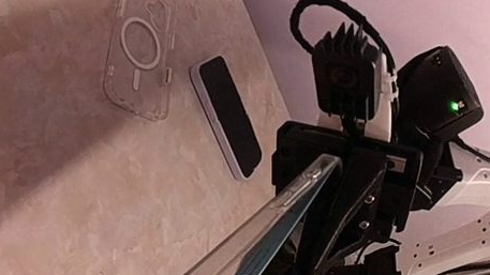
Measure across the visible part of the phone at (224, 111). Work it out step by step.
Physical size ≈ 15.0 cm
Edges: (204, 61), (251, 174)
Size in the image = √((251 − 204)² + (174 − 61)²) = 122 px
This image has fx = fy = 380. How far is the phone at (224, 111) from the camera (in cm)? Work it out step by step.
Depth = focal length × physical size / size in the image = 380 × 15.0 / 122 = 46.7 cm
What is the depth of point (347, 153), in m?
0.238
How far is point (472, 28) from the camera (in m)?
0.595
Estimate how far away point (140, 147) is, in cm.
31.9
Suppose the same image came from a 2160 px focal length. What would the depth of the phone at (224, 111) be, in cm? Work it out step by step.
Depth = focal length × physical size / size in the image = 2160 × 15.0 / 122 = 265.6 cm
